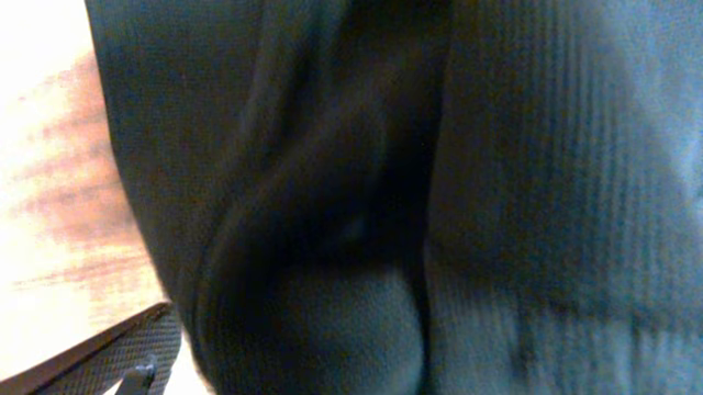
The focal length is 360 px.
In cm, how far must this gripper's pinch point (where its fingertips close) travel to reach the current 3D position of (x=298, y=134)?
5.3

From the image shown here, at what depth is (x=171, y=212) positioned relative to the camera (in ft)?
0.345

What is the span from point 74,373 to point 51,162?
0.224 ft

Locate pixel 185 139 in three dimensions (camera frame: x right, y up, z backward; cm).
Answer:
(-4.8, 1.7, -10.2)

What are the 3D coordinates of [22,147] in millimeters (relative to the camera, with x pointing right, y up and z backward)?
(-92, 14, -98)

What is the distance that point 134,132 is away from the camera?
0.331 feet

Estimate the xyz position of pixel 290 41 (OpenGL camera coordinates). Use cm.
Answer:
(-1.6, 4.1, -9.2)

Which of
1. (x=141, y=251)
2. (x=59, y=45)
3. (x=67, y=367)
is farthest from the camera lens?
(x=141, y=251)

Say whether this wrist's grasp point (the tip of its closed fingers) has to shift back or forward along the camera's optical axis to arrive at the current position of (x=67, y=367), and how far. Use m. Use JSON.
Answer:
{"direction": "back", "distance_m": 0.035}

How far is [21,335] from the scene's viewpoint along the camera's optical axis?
11.6 cm

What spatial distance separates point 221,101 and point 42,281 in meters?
0.082

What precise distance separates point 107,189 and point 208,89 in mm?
43

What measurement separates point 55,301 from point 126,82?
0.247 ft

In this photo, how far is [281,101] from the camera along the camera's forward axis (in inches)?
3.77

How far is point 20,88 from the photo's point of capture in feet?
0.307

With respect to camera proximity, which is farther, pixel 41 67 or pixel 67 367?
pixel 41 67

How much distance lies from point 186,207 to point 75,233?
1.46 inches

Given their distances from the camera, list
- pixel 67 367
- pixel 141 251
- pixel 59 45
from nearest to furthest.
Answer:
1. pixel 67 367
2. pixel 59 45
3. pixel 141 251

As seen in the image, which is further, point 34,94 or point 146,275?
point 146,275

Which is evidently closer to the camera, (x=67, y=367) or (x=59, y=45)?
(x=67, y=367)

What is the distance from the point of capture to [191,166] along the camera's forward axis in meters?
0.102

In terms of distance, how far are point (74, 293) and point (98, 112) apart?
0.060 metres

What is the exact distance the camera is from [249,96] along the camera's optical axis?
0.321 ft

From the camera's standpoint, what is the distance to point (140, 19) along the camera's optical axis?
0.303ft

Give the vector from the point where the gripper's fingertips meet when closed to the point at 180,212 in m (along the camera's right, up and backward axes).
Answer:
(-0.050, 0.030, -0.009)

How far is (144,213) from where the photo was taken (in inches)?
4.22
